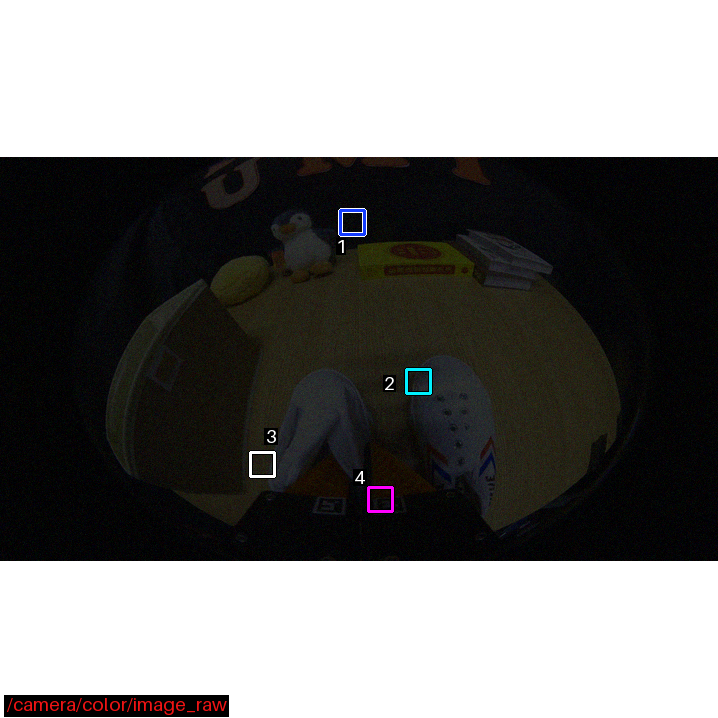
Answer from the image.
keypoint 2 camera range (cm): 19
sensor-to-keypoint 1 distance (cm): 50
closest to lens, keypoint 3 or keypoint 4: keypoint 4
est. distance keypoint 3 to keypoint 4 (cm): 20
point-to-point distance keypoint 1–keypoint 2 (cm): 63
